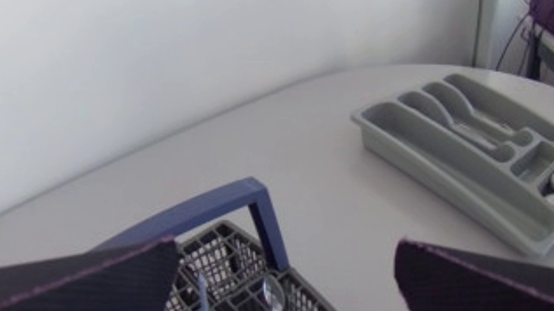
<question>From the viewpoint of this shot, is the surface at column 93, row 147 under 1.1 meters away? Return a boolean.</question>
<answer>True</answer>
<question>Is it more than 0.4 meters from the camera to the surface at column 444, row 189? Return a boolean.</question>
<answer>True</answer>
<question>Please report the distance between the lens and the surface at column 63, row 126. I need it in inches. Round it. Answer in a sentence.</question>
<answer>The surface at column 63, row 126 lies at roughly 24 inches from the camera.</answer>
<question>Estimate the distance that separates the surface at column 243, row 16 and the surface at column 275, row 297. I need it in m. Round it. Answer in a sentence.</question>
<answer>In the real scene, the surface at column 243, row 16 and the surface at column 275, row 297 are separated by 0.60 meters, point to point.</answer>
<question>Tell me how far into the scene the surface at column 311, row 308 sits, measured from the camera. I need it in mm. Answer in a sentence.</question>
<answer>Seen from the camera, the surface at column 311, row 308 lies at a depth of 278 millimeters.</answer>
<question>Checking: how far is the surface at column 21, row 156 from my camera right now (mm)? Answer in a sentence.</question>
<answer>The range from the camera to the surface at column 21, row 156 is 577 millimeters.</answer>
